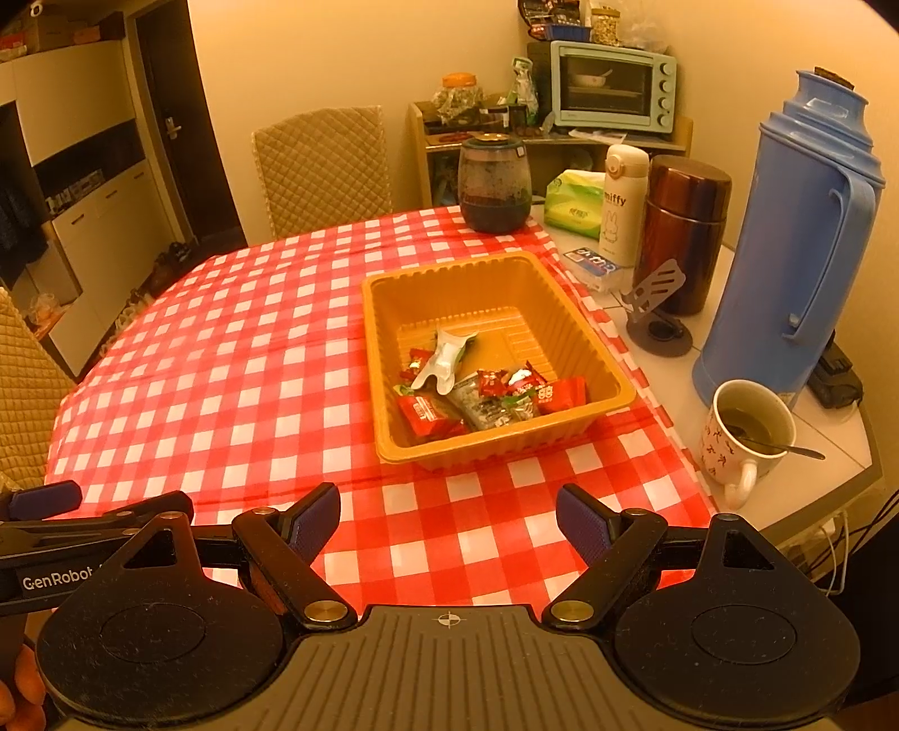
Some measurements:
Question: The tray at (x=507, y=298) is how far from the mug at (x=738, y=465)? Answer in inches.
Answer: It comes to 13 inches.

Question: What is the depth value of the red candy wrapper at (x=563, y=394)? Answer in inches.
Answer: Roughly 15 inches.

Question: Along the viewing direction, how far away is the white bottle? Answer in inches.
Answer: Roughly 19 inches.

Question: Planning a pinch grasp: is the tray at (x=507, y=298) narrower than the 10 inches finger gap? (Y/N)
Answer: Y.

